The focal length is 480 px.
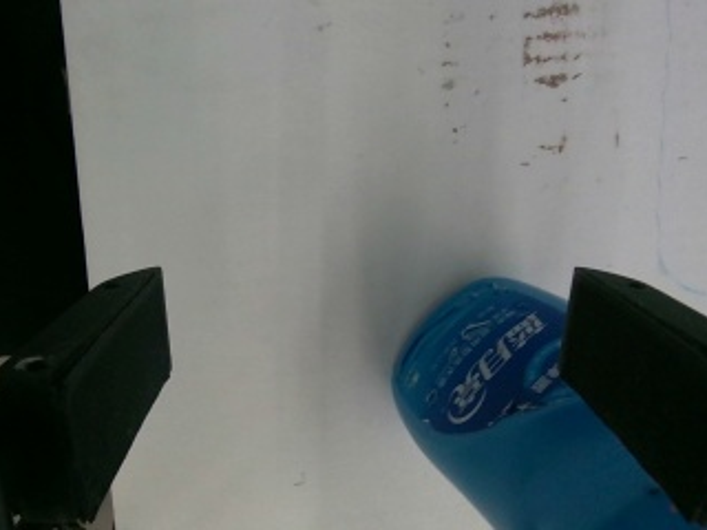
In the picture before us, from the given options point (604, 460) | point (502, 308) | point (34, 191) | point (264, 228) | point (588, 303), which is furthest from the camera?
point (34, 191)

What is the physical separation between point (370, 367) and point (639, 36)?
0.722 ft

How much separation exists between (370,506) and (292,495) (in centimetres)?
4.4

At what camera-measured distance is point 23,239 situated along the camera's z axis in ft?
1.064

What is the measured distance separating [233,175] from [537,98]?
16.0 cm

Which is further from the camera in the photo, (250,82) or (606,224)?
(606,224)

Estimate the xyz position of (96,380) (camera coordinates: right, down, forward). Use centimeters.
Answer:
(-3.7, 1.7, 6.7)

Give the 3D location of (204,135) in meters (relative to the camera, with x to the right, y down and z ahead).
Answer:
(-0.073, -0.063, 0.230)

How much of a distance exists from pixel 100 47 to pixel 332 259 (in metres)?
0.150

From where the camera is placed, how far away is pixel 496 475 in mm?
159

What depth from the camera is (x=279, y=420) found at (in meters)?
0.254

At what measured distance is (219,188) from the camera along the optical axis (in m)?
0.234

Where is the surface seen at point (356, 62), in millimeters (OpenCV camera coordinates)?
(1, -99, 236)

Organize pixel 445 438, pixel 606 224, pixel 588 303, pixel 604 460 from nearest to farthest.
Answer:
pixel 588 303 < pixel 604 460 < pixel 445 438 < pixel 606 224

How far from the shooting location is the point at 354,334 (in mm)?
254

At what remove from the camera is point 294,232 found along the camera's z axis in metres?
0.243

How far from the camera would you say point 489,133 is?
0.250 m

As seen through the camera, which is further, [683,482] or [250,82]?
[250,82]

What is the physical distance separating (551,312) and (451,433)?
59 millimetres

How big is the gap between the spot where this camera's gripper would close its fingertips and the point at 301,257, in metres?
0.135

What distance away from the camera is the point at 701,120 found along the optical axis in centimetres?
26.6

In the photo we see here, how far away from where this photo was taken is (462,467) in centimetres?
17.5

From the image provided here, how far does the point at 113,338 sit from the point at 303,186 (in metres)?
0.175

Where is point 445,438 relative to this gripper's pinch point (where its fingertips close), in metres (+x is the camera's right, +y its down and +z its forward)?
(0.034, 0.060, 0.074)

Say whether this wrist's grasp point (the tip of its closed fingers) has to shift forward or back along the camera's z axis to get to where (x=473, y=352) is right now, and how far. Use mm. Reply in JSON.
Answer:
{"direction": "forward", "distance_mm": 87}

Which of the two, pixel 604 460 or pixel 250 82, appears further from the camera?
pixel 250 82

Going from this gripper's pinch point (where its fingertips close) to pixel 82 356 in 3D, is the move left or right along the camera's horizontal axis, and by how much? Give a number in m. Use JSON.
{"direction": "left", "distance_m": 0.039}
